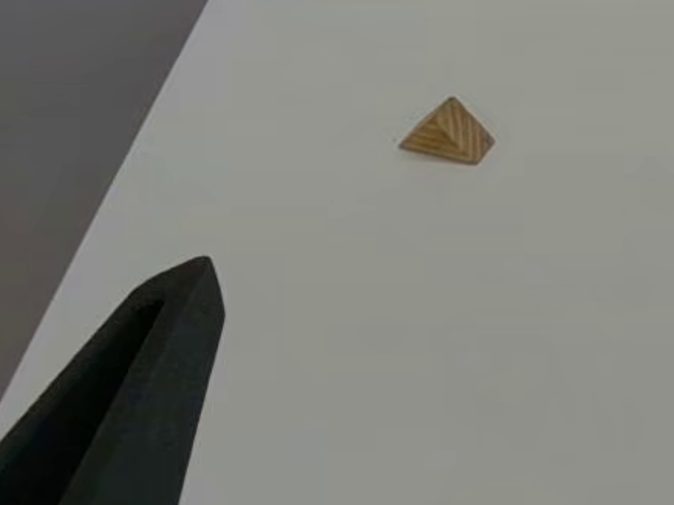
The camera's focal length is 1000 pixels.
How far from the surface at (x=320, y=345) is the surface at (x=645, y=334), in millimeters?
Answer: I get 144 mm.
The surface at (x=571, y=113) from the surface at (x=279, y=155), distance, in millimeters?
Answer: About 164 mm, straight-line.
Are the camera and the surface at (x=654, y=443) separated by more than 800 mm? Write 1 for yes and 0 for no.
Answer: 0
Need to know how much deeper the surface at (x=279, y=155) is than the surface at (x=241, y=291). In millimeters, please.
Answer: About 80 mm further away.
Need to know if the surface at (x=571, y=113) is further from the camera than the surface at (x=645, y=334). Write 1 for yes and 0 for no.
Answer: 1
